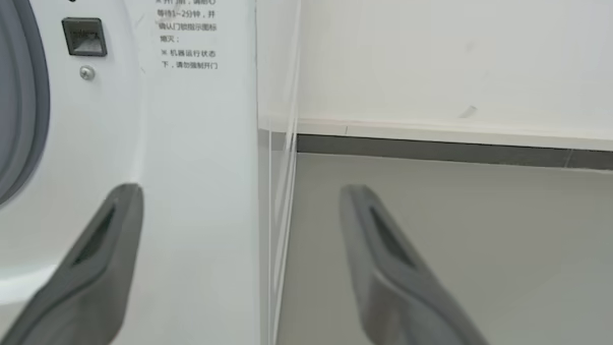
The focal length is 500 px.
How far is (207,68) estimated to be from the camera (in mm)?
256

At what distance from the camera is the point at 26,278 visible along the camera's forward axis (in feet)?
1.310

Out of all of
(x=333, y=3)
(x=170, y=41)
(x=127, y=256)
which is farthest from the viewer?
(x=333, y=3)

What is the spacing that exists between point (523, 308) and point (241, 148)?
0.599 m

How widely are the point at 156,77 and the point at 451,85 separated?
746 mm

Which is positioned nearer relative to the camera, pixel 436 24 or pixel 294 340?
pixel 294 340

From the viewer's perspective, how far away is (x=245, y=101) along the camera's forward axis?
0.268 meters

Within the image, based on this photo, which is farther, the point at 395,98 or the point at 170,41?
the point at 395,98

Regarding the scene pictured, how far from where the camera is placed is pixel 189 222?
323 mm

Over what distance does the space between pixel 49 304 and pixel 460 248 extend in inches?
31.84

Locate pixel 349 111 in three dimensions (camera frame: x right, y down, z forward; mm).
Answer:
(78, -117, 971)

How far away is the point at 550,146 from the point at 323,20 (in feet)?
1.524

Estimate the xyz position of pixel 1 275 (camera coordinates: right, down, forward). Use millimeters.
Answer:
(-267, 91, 404)

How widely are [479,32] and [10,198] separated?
0.757m

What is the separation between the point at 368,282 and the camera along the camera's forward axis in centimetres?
9.2

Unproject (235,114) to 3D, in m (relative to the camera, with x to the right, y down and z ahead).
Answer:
(-0.039, -0.032, 0.272)

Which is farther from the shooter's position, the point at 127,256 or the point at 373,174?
the point at 373,174

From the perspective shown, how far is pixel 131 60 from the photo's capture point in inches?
10.62

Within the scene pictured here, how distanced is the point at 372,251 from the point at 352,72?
85.4cm

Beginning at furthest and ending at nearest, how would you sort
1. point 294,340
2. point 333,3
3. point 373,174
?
1. point 373,174
2. point 333,3
3. point 294,340

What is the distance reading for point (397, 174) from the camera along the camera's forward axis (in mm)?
977

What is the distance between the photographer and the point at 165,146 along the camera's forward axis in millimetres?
287

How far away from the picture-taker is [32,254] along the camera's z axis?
0.389 meters
